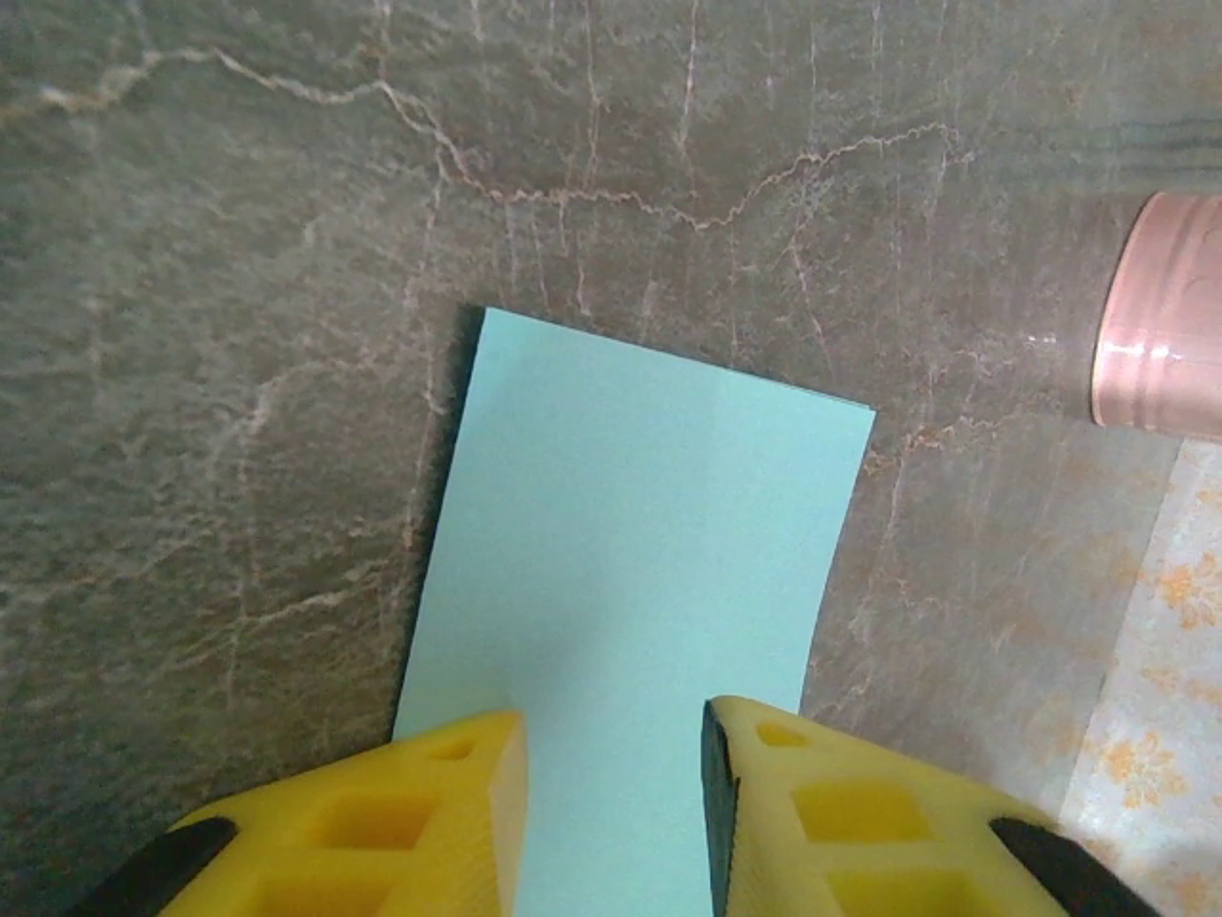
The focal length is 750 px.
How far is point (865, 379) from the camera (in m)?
0.143
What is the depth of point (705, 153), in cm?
9.5
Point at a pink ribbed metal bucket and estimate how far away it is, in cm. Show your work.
Location: (1156, 381)
Endpoints: (1157, 195), (1157, 428)
Span in the image = 428 - 195 = 233 px
Real span ~ 8.6 cm
Distance = focal length * real span / span in the image = 750 * 8.6 / 233 = 27.7 cm
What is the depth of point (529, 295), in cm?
8.1
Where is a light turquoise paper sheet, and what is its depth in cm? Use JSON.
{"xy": [642, 511], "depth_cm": 10.4}
